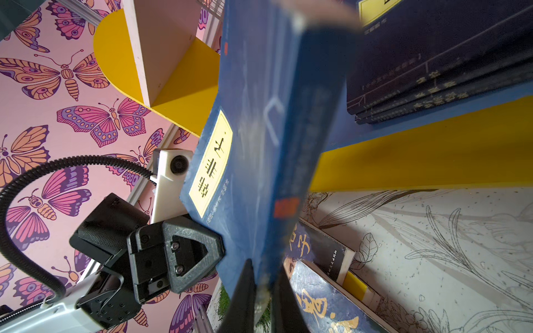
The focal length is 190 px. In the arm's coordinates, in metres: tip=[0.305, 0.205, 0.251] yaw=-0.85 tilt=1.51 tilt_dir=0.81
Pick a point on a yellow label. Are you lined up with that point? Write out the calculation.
Yellow label: pixel (211, 168)
Spot straight below the gripper: below the image
Offset right in the image ≈ -0.011 m
Offset up in the image ≈ 0.067 m
Image right, in the arm's axes = (cos(yaw), sin(yaw)) = (cos(-0.85), sin(-0.85)) = (0.660, -0.751)
Image up, in the arm's axes = (-sin(yaw), cos(yaw)) = (0.751, 0.660)
Move = offset right · image right + offset up · image up = -0.011 · (0.660, -0.751) + 0.067 · (0.751, 0.660) = (0.043, 0.052) m
Goal = tip + move = (0.305, 0.205) + (0.043, 0.052) = (0.348, 0.257) m
Distance to move = √(0.043² + 0.052²) = 0.067 m
Lined up (within 0.02 m)? 0.067 ≥ 0.02, so no
